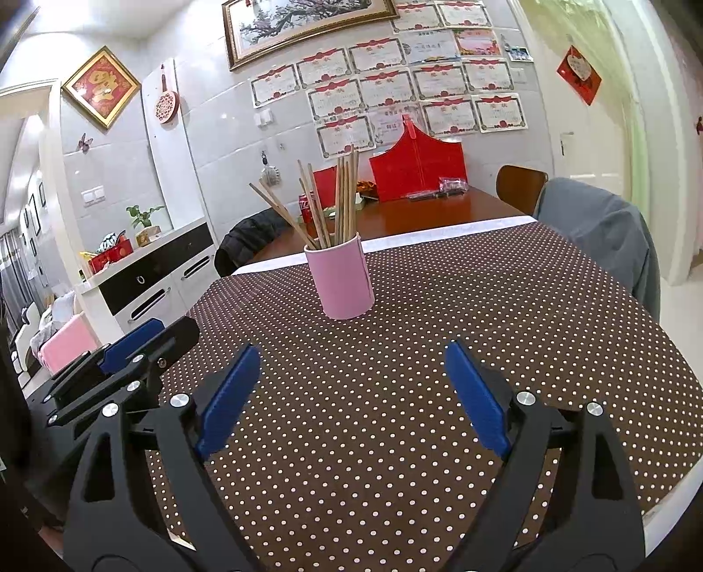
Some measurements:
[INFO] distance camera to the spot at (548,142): 108 cm
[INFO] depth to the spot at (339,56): 107 cm
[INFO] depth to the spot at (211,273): 153 cm
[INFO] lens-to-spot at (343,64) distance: 109 cm
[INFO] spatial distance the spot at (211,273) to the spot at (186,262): 22 cm
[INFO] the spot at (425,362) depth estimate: 27 cm
